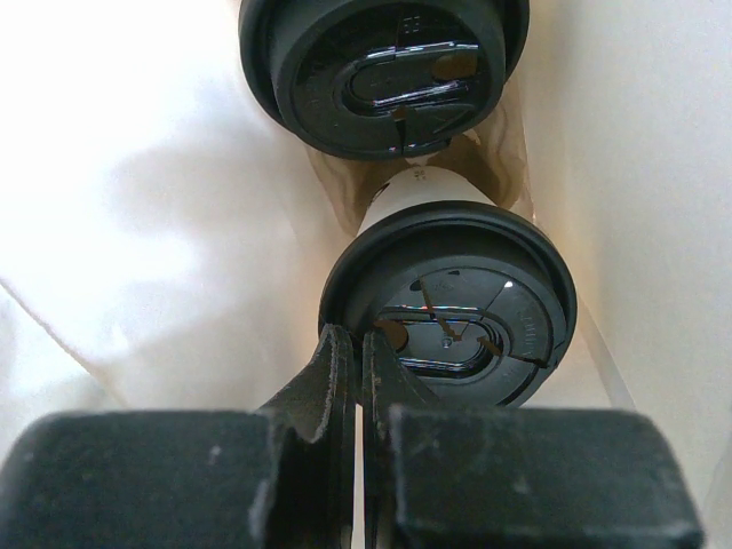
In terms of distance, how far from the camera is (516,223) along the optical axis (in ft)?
0.46

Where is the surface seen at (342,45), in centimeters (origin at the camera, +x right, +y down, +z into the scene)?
(-0.7, -6.3, 12.2)

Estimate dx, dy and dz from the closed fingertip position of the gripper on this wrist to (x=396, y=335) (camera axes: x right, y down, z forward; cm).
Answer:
(1.3, 0.1, -0.3)

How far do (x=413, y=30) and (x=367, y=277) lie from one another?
0.07 meters

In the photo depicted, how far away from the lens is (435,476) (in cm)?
3.1

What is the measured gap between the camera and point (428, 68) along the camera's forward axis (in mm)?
131

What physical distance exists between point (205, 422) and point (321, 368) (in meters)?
0.07

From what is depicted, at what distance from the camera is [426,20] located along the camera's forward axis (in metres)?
0.12

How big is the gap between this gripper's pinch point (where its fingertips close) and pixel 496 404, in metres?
0.06

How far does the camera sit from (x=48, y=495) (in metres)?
0.03

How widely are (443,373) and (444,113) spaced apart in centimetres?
8.6

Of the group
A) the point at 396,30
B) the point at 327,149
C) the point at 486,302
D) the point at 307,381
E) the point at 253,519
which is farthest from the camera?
the point at 327,149

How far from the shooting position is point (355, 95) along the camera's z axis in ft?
0.46

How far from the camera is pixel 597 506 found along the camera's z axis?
0.03 m

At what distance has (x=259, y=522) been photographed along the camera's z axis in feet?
0.10

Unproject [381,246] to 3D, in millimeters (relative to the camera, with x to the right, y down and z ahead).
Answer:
(5, -10, 144)

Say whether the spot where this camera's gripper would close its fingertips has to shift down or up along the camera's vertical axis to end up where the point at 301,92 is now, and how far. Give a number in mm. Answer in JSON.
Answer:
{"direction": "up", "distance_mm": 75}

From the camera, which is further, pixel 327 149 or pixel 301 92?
pixel 327 149

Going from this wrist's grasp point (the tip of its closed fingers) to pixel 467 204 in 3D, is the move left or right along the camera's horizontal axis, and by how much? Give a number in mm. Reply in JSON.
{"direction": "right", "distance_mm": 35}

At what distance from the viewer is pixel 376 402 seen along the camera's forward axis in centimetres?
8.3

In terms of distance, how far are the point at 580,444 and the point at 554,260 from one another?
119 mm

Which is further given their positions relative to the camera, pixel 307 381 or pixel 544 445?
pixel 307 381

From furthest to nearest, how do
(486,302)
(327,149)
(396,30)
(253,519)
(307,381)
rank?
(327,149) > (486,302) > (396,30) > (307,381) > (253,519)

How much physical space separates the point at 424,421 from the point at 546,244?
12.1 cm

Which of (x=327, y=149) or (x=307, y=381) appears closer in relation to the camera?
(x=307, y=381)

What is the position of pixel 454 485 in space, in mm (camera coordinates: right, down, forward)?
(6, 14, 31)
